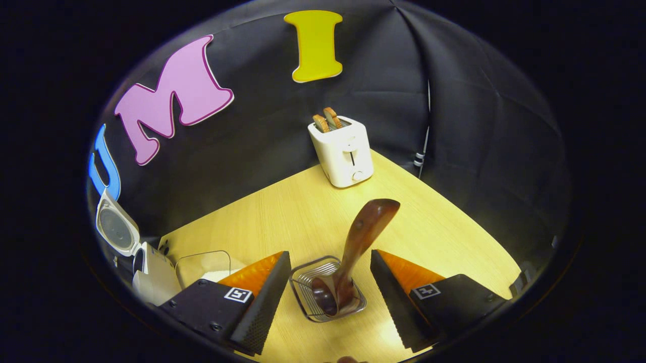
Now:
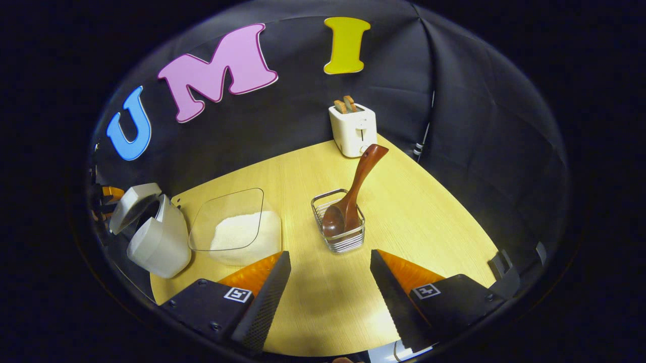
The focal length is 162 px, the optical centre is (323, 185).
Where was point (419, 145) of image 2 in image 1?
[419, 155]
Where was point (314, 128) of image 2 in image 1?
[294, 152]
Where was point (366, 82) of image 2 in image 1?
[348, 87]
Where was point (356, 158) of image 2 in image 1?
[347, 188]
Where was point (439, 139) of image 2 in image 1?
[443, 145]
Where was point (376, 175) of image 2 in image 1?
hidden
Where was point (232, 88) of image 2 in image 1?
[183, 119]
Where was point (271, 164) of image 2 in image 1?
[250, 202]
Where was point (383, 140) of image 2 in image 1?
[379, 157]
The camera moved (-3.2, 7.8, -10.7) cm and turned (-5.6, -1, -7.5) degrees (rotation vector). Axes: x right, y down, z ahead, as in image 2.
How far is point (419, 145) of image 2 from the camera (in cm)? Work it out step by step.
Same point in image 1: (419, 155)
Lens distortion: too large to triangulate
Estimated depth ≈ 69.2 cm
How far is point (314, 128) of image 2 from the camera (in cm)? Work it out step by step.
Same point in image 1: (294, 152)
Lens distortion: too large to triangulate
Estimated depth ≈ 61.8 cm
